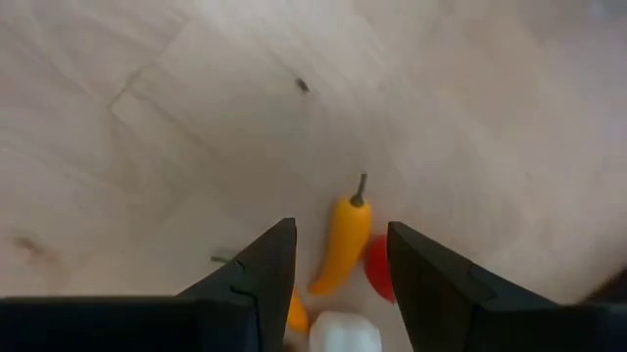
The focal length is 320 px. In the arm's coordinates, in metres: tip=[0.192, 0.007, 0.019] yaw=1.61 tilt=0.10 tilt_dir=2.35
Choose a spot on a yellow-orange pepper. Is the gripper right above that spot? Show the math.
Yellow-orange pepper: pixel (342, 243)
Spot straight below the gripper: (336, 203)
Gap right in the image ≈ 0.002 m
Gap up in the image ≈ -0.016 m
Image right, in the arm's axes = (cos(yaw), sin(yaw)) = (cos(1.61), sin(1.61)) = (-0.039, 0.999)
Image up, in the arm's axes = (-sin(yaw), cos(yaw)) = (-0.999, -0.039)
Move = gap right × image right + gap up × image up = 0.002 × (-0.039, 0.999) + (-0.016) × (-0.999, -0.039) = (0.016, 0.003) m
Goal = tip + move = (0.192, 0.007) + (0.016, 0.003) = (0.208, 0.010) m
Length of the move = √(0.016² + 0.003²) = 0.016 m
Lined up (within 0.02 m)? 0.016 < 0.02, so yes
